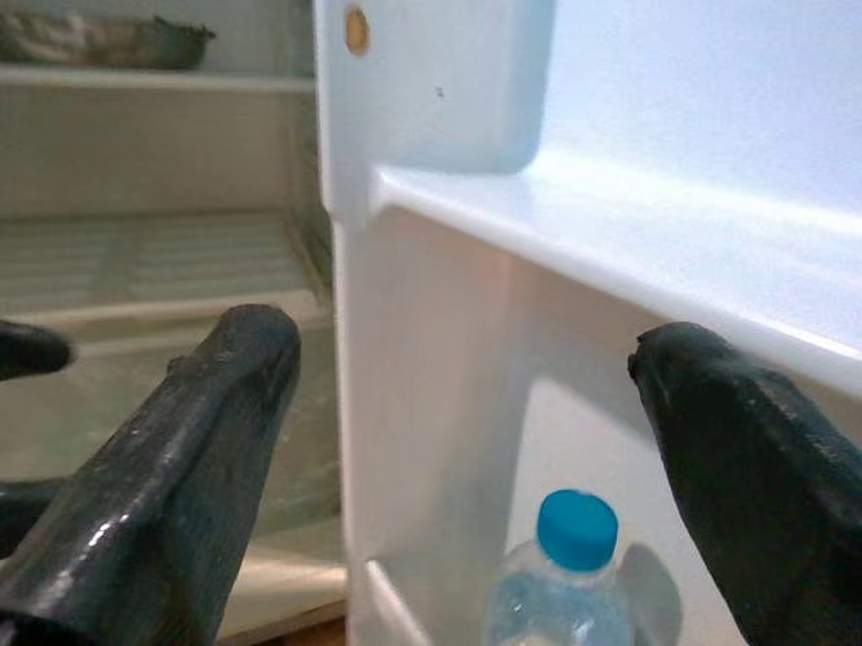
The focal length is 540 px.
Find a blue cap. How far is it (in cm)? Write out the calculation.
Position in the image: (575, 528)
Endpoints: (538, 524), (615, 537)
Size in pixels = sqrt((615 - 538)^2 + (537 - 524)^2) = 78 px
Actual size: about 2.9 cm
Distance = focal length * actual size / size in pixels = 540 * 2.9 / 78 = 20.1 cm
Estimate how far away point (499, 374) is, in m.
0.264
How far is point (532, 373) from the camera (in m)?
0.255
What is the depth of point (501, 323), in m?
0.254
